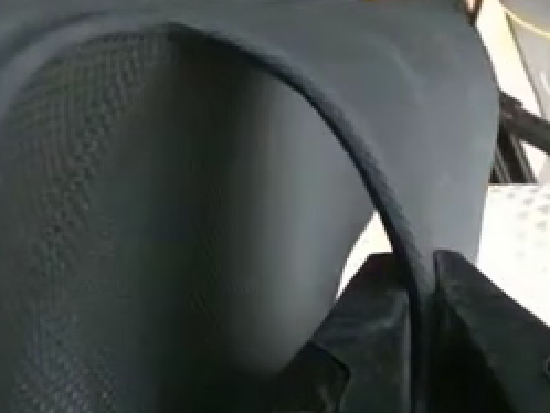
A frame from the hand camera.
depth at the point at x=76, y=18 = 9.9 centimeters
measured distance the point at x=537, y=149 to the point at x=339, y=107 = 62.9 centimeters
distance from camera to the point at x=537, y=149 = 67.1 centimeters
